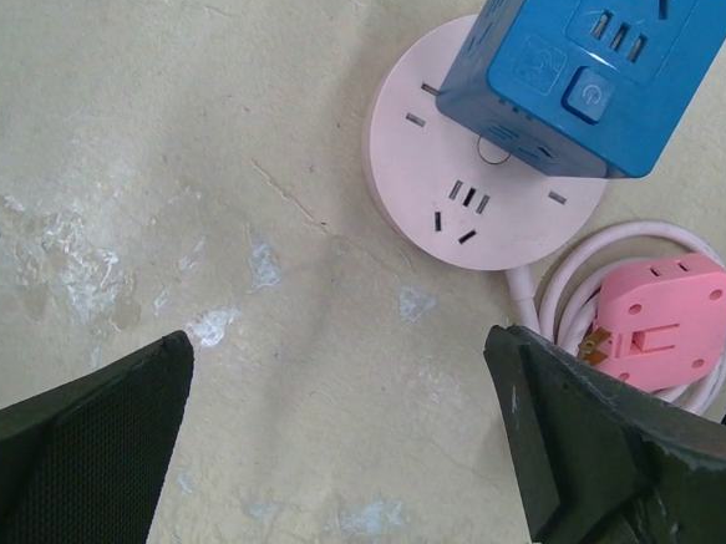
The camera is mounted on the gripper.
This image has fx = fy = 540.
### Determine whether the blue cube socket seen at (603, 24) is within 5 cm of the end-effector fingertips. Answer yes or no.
no

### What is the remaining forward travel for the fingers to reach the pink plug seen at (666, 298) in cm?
roughly 5.3 cm

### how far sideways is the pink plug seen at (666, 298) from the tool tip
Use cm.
right: 12.9 cm

